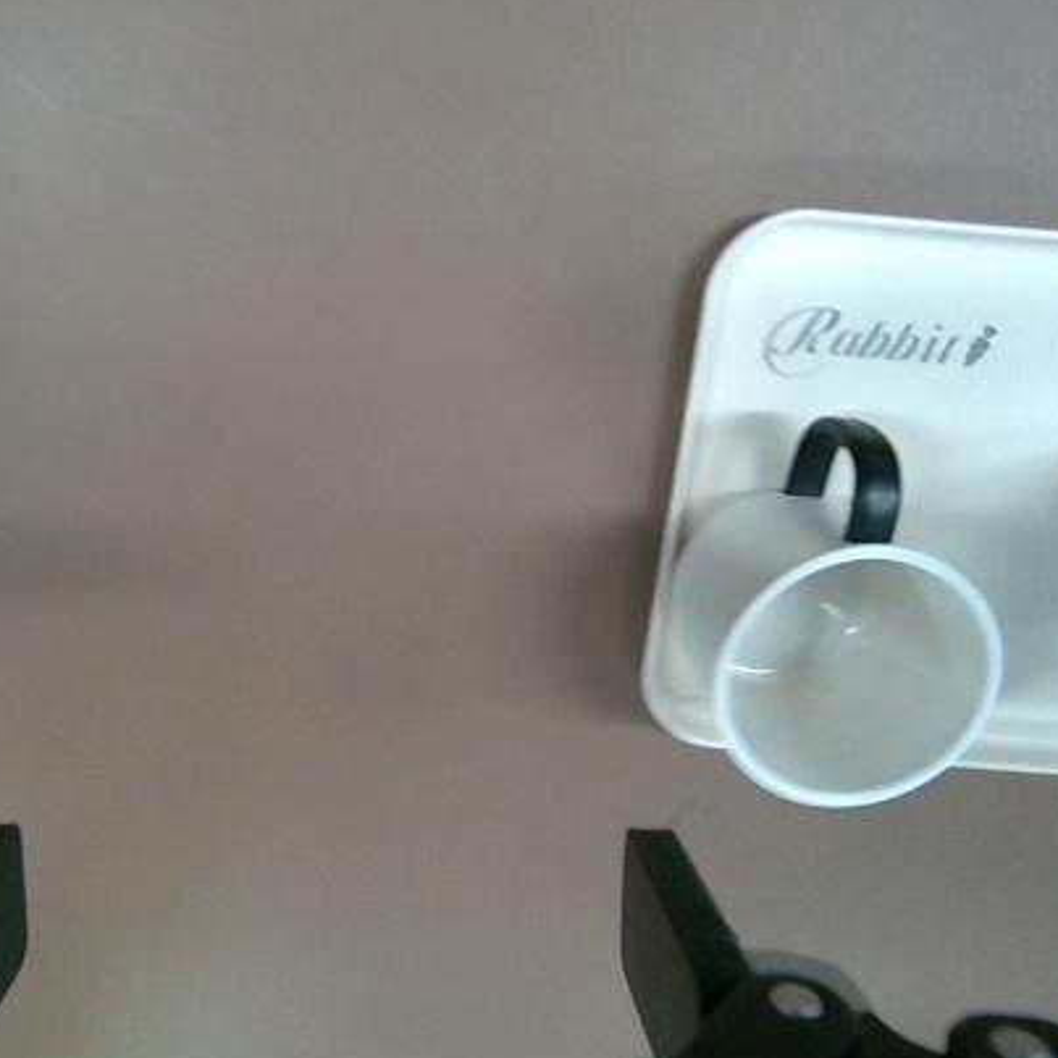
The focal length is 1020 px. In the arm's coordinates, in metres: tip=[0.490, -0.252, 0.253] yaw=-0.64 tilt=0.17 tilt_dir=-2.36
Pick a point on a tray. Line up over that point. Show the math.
Tray: pixel (1035, 368)
Spot straight below the gripper: (376, 490)
Gap right in the image ≈ 0.258 m
Gap up in the image ≈ 0.045 m
Image right, in the arm's axes = (cos(yaw), sin(yaw)) = (cos(-0.64), sin(-0.64)) = (0.802, -0.597)
Image up, in the arm's axes = (-sin(yaw), cos(yaw)) = (0.597, 0.802)
Move = gap right × image right + gap up × image up = 0.258 × (0.802, -0.597) + 0.045 × (0.597, 0.802) = (0.234, -0.118) m
Target = tip + move = (0.490, -0.252) + (0.234, -0.118) = (0.724, -0.370) m
Length of the move = √(0.234² + (-0.118)²) = 0.262 m
Lined up before moving (within 0.02 m)? 0.262 ≥ 0.02, so no
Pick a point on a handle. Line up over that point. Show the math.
Handle: pixel (878, 500)
Spot straight below the gripper: (376, 490)
Gap right in the image ≈ 0.168 m
Gap up in the image ≈ 0.014 m
Image right, in the arm's axes = (cos(yaw), sin(yaw)) = (cos(-0.64), sin(-0.64)) = (0.802, -0.597)
Image up, in the arm's axes = (-sin(yaw), cos(yaw)) = (0.597, 0.802)
Move = gap right × image right + gap up × image up = 0.168 × (0.802, -0.597) + 0.014 × (0.597, 0.802) = (0.143, -0.089) m
Target = tip + move = (0.490, -0.252) + (0.143, -0.089) = (0.633, -0.341) m
Length of the move = √(0.143² + (-0.089)²) = 0.168 m
Lined up before moving (within 0.02 m)? 0.168 ≥ 0.02, so no
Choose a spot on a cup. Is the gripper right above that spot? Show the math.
Cup: pixel (841, 647)
Spot straight below the gripper: (376, 490)
Gap right in the image ≈ 0.195 m
Gap up in the image ≈ -0.071 m
Image right, in the arm's axes = (cos(yaw), sin(yaw)) = (cos(-0.64), sin(-0.64)) = (0.802, -0.597)
Image up, in the arm's axes = (-sin(yaw), cos(yaw)) = (0.597, 0.802)
Move = gap right × image right + gap up × image up = 0.195 × (0.802, -0.597) + (-0.071) × (0.597, 0.802) = (0.114, -0.173) m
Target = tip + move = (0.490, -0.252) + (0.114, -0.173) = (0.604, -0.425) m
Length of the move = √(0.114² + (-0.173)²) = 0.207 m
Lined up (within 0.02 m)? 0.207 ≥ 0.02, so no
